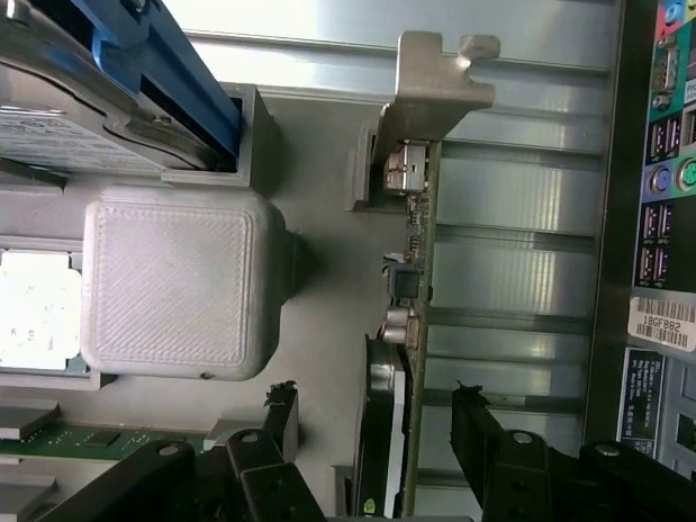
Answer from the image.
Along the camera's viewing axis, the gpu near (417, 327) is 0.127 m out.
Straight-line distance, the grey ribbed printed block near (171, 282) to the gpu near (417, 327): 0.080 m.
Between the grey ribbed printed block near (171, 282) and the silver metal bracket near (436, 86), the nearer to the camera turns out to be the grey ribbed printed block.
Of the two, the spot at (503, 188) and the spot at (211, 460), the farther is the spot at (503, 188).
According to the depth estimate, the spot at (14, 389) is 0.200 m from the camera.
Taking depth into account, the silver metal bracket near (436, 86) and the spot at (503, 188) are 0.138 m apart.
